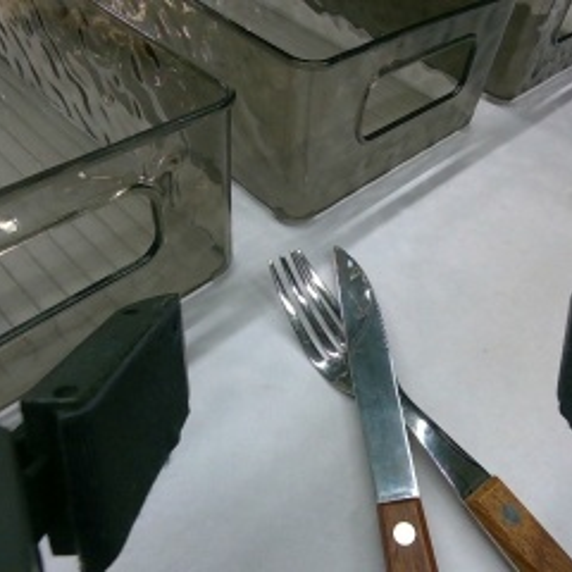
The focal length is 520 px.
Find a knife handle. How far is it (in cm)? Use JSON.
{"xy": [394, 527], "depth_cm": 14.4}
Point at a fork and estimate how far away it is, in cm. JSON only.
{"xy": [527, 546], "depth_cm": 14.3}
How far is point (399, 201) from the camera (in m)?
0.254
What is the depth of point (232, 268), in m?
0.213
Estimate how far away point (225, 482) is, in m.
0.156
